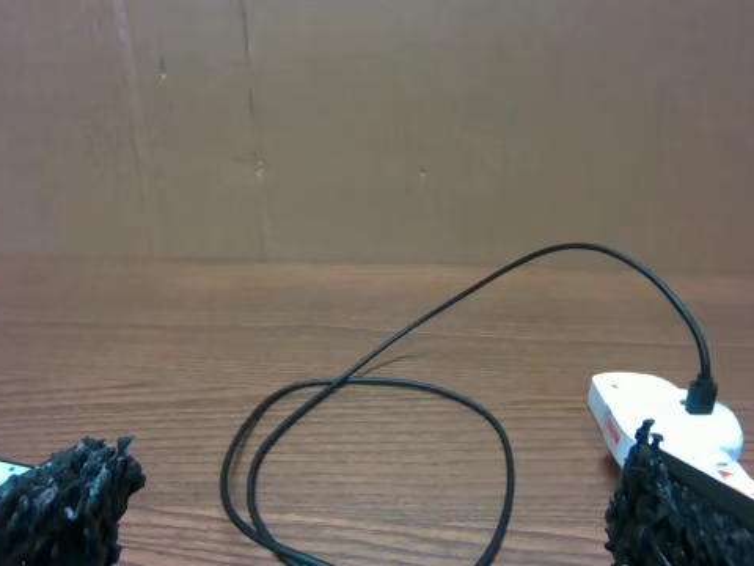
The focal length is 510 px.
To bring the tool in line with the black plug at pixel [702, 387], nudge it right.
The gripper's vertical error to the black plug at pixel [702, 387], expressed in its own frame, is 10.3 cm down.
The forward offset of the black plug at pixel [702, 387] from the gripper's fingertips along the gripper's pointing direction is 16.6 cm.
